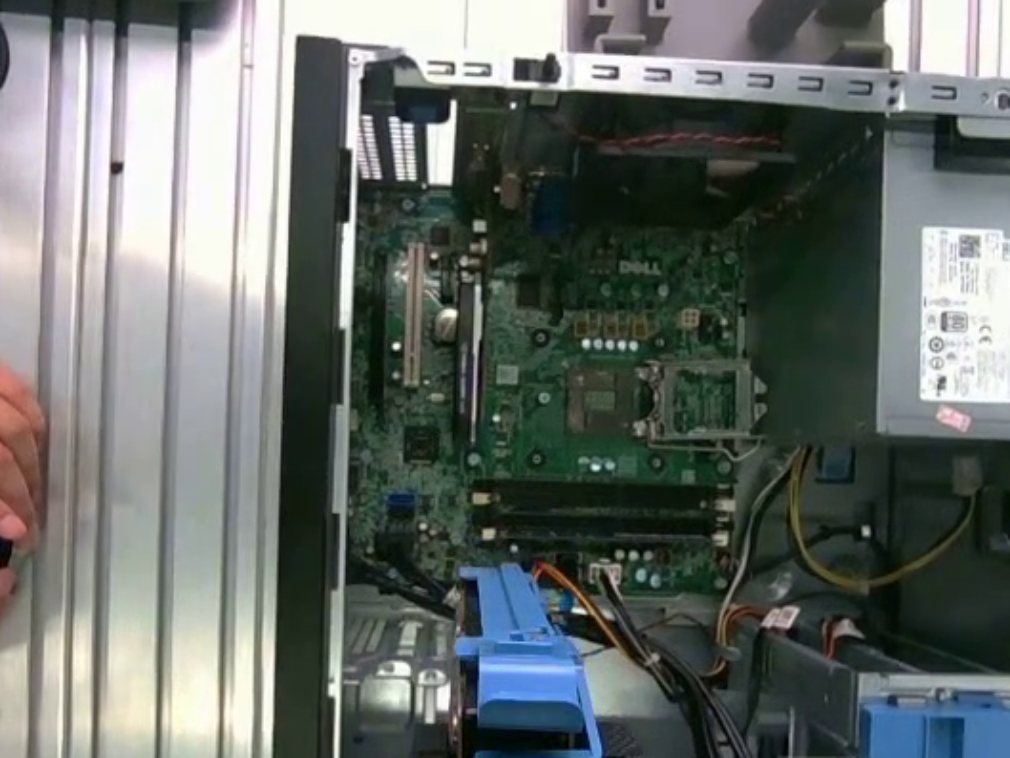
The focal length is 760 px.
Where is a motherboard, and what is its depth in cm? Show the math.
Position in the image: (554, 400)
Opposite edges: (540, 558), (560, 234)
Size in pixels = sqrt((560 - 540)^2 + (558 - 234)^2) = 325 px
Real size: about 20.1 cm
Distance from the camera = focal length * real size / size in pixels = 760 * 20.1 / 325 = 47.0 cm
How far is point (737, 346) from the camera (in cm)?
47.6
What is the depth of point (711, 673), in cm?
44.4
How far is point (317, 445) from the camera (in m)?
0.31
